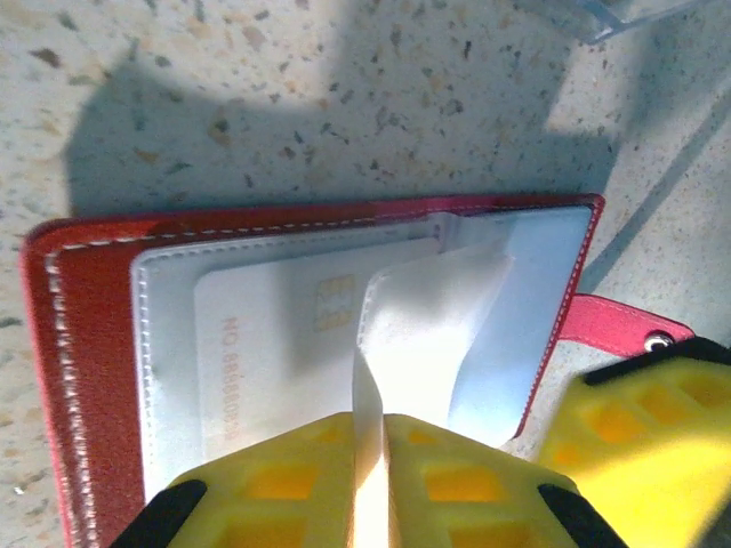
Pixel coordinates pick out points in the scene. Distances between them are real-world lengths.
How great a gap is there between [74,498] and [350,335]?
5.8 cm

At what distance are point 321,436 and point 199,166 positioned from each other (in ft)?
0.163

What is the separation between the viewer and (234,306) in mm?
77

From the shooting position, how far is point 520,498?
59mm

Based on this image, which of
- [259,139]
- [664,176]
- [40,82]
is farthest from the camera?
[664,176]

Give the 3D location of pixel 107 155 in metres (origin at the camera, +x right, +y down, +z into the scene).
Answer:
(-0.037, -0.017, 0.062)

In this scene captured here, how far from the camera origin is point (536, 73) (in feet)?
0.367

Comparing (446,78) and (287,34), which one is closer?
(287,34)

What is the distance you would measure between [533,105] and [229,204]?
0.085 meters

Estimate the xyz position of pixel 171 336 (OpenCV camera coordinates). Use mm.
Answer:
(-32, 10, 72)

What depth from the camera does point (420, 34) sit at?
0.086m

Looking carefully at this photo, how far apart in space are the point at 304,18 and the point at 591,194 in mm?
119

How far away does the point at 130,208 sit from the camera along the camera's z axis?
0.067 m

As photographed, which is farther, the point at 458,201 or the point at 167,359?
the point at 458,201

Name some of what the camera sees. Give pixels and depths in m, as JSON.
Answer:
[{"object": "white card", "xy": [263, 354], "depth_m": 0.084}]

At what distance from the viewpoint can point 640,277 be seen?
0.223 metres

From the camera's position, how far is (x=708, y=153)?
0.213 m

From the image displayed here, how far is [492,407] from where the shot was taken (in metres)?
0.164
